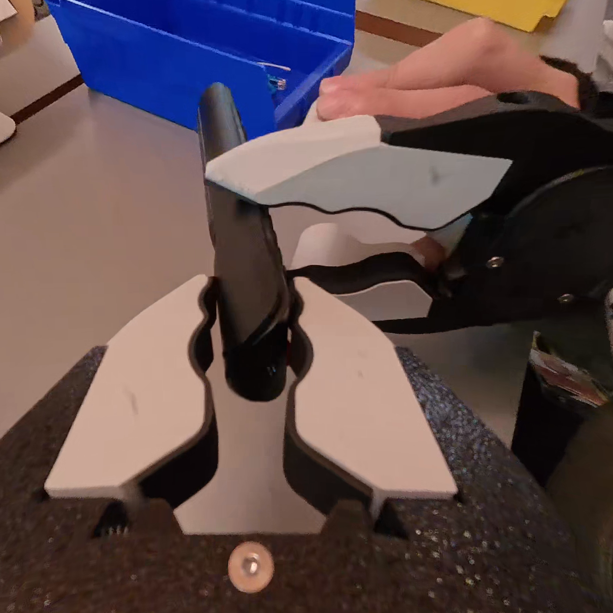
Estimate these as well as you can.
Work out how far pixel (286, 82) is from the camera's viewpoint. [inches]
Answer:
19.9 in.
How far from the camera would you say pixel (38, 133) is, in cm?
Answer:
38.9 cm.
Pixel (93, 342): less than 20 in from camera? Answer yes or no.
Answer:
Yes.
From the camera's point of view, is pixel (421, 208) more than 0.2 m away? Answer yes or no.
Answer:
No.
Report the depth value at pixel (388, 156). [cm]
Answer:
11.5 cm.
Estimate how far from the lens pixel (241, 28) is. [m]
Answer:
0.510 m.
